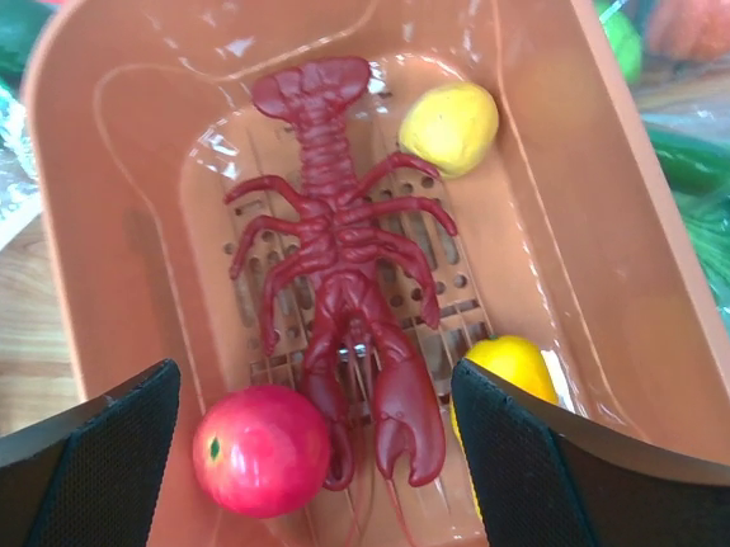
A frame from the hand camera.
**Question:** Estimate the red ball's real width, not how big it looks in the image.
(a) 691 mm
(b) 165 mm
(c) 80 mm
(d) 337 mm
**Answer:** c

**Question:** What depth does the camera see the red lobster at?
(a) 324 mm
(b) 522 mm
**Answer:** a

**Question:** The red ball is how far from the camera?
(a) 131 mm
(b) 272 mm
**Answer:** b

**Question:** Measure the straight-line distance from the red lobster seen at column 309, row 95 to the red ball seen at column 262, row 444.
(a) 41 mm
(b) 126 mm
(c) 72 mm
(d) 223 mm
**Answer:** d

